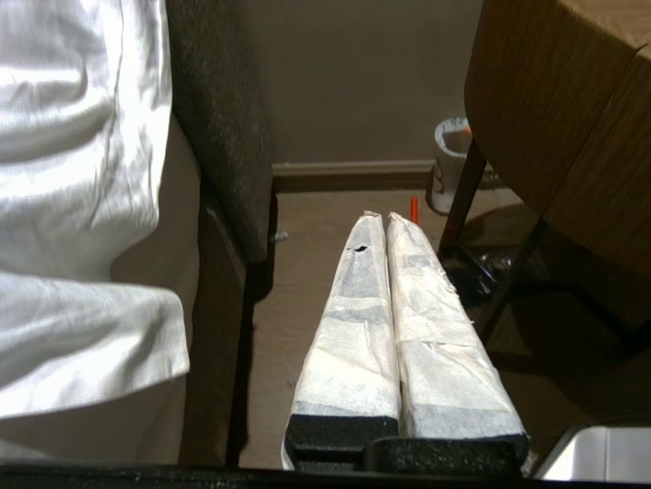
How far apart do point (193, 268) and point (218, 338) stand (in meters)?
0.14

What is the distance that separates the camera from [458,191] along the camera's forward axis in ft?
2.33

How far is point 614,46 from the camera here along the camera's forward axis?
9.73 inches

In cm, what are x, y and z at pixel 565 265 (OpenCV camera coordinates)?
(49.2, 4.2, 88.4)

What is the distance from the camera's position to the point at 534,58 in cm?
30.5

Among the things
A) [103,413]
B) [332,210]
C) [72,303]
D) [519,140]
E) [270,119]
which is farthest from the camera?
[332,210]

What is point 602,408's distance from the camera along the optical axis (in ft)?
2.38

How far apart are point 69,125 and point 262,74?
0.55 m

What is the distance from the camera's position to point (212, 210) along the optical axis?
59.0cm

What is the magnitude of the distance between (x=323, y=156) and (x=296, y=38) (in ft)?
0.92

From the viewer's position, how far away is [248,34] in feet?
2.32

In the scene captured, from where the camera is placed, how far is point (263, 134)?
791mm

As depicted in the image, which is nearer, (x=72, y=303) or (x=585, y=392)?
(x=72, y=303)

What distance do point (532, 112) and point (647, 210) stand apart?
0.11 m

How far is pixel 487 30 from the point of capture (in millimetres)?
357

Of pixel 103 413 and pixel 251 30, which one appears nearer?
pixel 103 413

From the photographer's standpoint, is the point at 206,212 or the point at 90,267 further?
the point at 206,212

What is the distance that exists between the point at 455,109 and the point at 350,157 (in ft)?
0.78

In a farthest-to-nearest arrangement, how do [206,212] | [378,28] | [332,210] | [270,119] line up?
[332,210]
[270,119]
[378,28]
[206,212]

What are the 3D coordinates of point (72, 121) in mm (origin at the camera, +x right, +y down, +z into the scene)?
(-154, -74, 274)

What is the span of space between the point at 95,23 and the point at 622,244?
41.8 cm

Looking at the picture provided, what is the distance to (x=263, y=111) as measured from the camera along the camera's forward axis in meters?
0.80

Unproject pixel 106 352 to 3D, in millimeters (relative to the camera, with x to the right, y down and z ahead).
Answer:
(-117, 58, 239)
